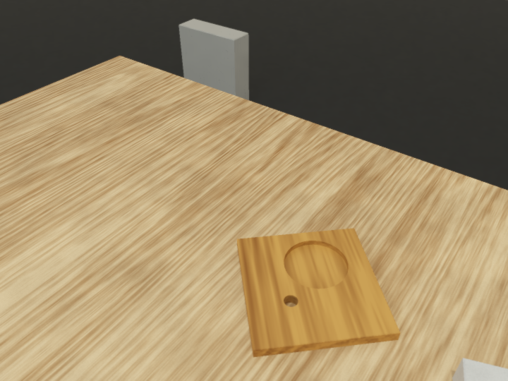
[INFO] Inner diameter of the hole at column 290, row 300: 0.01 meters
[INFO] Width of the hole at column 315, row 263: 0.05 meters
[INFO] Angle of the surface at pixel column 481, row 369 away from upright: 90°
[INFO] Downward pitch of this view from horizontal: 39°
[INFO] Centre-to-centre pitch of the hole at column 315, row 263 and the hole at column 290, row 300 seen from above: 0.04 meters
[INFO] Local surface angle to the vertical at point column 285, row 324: 90°
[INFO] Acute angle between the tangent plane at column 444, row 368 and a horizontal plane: 0°
